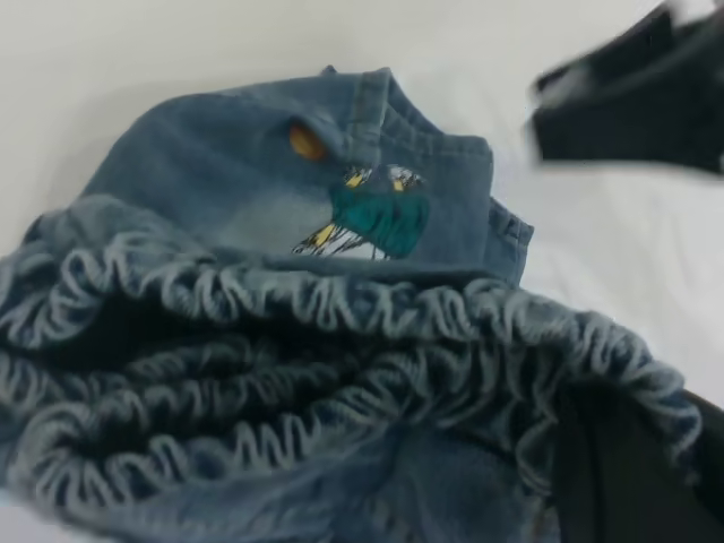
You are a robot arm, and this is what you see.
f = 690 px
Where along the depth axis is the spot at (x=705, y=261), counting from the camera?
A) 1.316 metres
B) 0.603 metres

B

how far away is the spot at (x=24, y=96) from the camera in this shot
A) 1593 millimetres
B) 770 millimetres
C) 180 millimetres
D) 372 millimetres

D

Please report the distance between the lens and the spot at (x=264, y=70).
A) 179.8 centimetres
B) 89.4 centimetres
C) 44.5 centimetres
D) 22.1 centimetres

C

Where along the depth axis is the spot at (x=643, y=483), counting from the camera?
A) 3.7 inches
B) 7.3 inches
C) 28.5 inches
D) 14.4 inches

A

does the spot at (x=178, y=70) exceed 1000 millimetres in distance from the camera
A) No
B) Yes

A

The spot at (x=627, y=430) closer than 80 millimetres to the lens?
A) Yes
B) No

B

